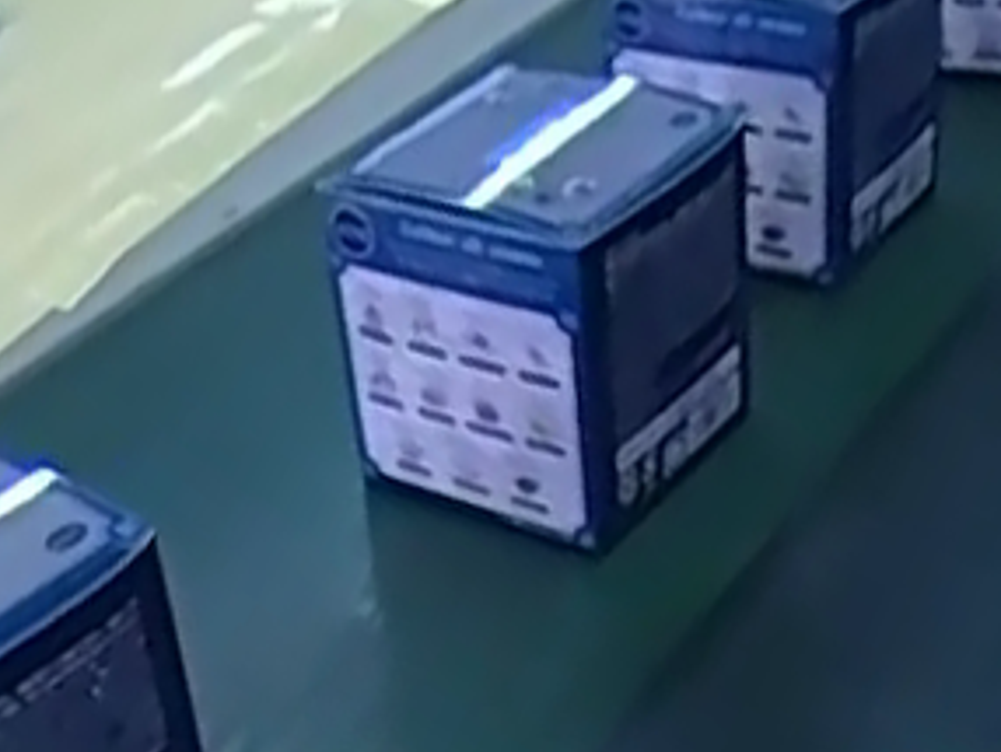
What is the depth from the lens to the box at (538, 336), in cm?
54.7
